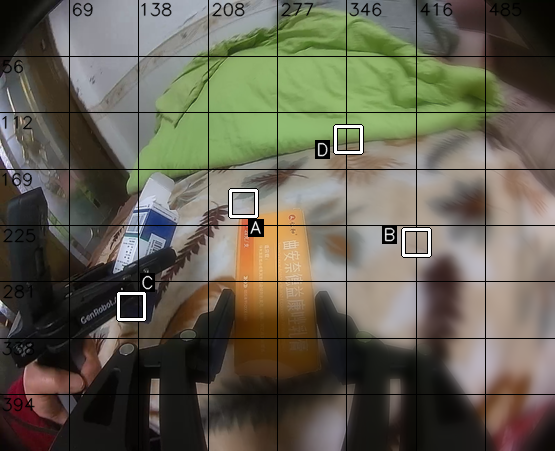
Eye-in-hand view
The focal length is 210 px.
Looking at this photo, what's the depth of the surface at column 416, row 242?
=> Seen from the camera, the surface at column 416, row 242 lies at a depth of 21.4 cm.
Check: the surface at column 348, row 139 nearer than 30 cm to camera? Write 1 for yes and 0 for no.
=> 0
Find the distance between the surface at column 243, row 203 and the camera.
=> The surface at column 243, row 203 appears at a camera distance of 39.6 cm.
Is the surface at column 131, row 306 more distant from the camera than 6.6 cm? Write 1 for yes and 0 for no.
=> 1
